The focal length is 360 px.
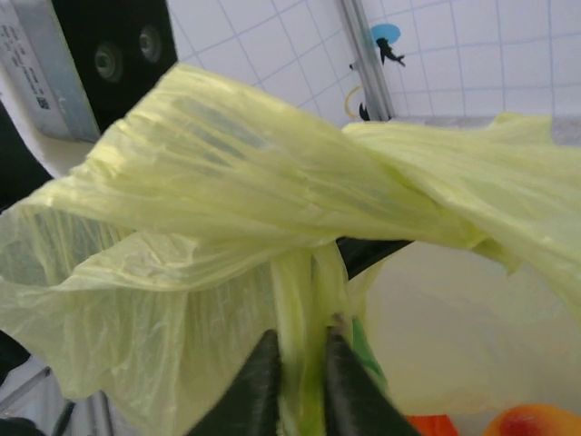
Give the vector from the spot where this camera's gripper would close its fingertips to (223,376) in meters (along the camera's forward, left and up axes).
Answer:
(0.019, 0.025, -0.016)

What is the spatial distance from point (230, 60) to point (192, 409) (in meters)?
0.603

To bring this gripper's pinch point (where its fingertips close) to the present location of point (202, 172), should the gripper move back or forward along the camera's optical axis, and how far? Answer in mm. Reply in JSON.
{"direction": "back", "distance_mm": 18}

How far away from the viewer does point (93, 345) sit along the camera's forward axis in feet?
0.366

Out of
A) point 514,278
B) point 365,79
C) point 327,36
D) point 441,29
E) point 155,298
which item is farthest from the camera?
point 365,79

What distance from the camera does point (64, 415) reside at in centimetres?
44.8

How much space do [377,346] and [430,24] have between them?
560 millimetres

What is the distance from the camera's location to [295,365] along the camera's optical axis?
87 mm

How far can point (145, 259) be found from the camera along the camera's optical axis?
91 mm

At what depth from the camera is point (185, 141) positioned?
0.246 ft

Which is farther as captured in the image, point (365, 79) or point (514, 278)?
point (365, 79)

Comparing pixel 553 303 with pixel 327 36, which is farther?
pixel 327 36

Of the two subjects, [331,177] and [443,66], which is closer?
[331,177]

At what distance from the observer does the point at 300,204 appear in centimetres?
8.2

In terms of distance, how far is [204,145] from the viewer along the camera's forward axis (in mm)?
76

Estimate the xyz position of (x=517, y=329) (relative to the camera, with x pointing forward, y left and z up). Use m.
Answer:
(0.304, -0.194, -0.096)

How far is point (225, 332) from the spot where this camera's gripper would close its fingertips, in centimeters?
3.0

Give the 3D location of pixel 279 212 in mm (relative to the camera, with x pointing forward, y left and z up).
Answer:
(81, 3, 1)

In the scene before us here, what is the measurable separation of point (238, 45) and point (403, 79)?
0.348 metres

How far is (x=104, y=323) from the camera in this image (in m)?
0.109

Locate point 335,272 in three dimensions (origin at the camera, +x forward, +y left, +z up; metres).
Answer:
(0.097, -0.011, -0.015)

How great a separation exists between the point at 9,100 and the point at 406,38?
72.0 cm

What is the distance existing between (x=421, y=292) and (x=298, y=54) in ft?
1.684

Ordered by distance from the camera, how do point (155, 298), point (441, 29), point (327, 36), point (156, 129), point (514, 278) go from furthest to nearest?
point (327, 36) → point (441, 29) → point (514, 278) → point (155, 298) → point (156, 129)

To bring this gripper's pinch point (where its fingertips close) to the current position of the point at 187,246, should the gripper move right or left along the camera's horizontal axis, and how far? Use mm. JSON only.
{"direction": "left", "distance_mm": 28}

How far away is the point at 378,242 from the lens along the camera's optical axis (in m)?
0.115

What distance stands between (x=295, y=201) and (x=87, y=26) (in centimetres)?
6.4
